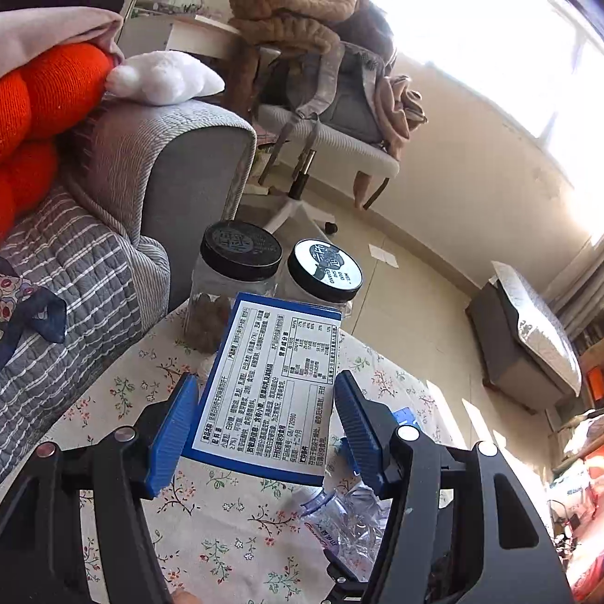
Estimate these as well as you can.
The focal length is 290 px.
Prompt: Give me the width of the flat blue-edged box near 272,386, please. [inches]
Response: About 2.1 in.

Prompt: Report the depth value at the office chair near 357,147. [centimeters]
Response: About 70.1 cm.

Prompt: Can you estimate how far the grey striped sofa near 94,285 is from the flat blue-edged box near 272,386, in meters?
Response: About 0.235 m.

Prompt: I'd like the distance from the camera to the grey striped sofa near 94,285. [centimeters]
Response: About 25.8 cm.

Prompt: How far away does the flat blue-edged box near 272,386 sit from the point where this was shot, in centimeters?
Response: About 11.8 cm.

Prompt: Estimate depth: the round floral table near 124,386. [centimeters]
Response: About 30.2 cm.

